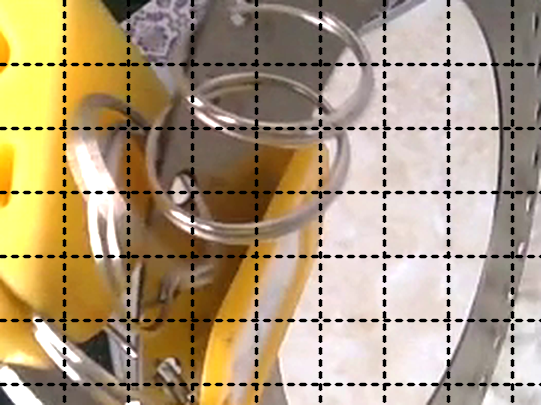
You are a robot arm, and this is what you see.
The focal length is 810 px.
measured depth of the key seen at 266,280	11.0 cm
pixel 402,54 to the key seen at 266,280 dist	64.0 cm
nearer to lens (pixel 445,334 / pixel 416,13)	pixel 445,334
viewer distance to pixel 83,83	8.6 cm
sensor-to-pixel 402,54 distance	72.3 cm
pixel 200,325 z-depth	10.9 cm
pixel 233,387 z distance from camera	10.6 cm
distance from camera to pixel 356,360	57.3 cm
